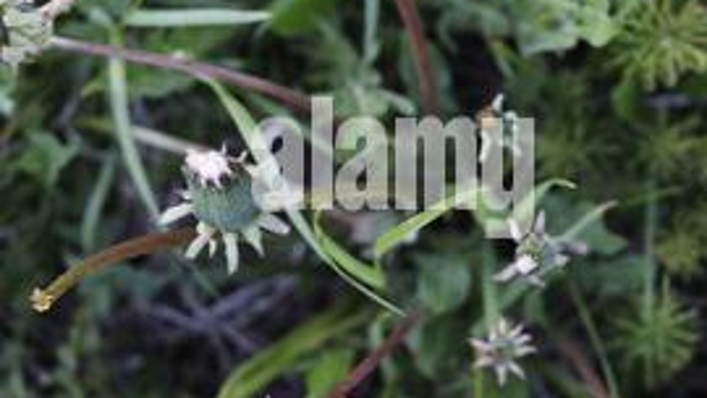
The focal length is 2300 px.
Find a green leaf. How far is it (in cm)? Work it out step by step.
Pixel: (297, 216)
Edges: (208, 82), (394, 312)
Apparent span = sqrt((394 - 208)^2 + (312 - 82)^2) = 296 px
Actual span: about 7.0 cm
Distance from the camera = focal length * actual span / apparent span = 2300 * 7.0 / 296 = 54.4 cm
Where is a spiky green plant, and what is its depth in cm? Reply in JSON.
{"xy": [671, 35], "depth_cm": 57.8}
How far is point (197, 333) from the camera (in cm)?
64.8
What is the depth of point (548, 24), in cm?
59.2
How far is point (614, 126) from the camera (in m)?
0.615
